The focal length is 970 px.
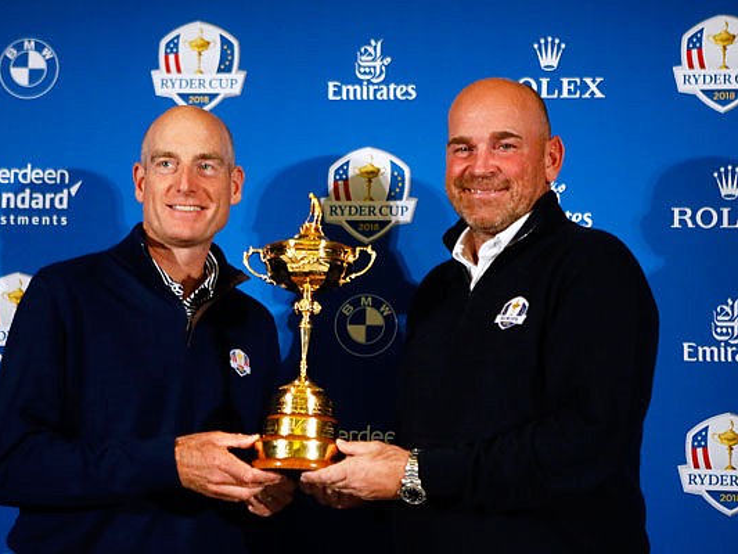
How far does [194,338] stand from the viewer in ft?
7.91

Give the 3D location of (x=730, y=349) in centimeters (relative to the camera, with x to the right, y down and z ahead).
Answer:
(104, 21, 280)

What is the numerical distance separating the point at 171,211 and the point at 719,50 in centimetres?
168

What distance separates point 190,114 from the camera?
253 centimetres

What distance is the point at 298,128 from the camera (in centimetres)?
302

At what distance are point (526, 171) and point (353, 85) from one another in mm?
843

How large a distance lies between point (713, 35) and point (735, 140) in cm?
32

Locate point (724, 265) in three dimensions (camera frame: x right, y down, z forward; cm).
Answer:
(104, -3, 283)

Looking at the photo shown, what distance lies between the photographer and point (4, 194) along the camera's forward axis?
10.1 feet

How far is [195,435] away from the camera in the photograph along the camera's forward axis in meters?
2.20

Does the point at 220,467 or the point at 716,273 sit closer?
the point at 220,467

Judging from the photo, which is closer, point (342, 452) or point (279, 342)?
point (342, 452)

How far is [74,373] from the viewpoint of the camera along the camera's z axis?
2291 mm

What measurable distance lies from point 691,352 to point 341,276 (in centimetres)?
109

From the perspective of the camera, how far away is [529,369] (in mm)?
2155

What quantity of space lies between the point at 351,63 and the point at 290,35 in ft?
0.70

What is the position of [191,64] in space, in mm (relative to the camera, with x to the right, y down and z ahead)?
(-560, -672, 3070)

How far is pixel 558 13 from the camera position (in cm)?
296

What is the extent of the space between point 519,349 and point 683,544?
104 centimetres

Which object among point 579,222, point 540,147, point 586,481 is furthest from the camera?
point 579,222

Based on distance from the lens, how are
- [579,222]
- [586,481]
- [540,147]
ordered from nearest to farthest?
[586,481], [540,147], [579,222]

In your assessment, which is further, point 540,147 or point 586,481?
point 540,147

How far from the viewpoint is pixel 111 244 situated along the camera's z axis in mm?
3033
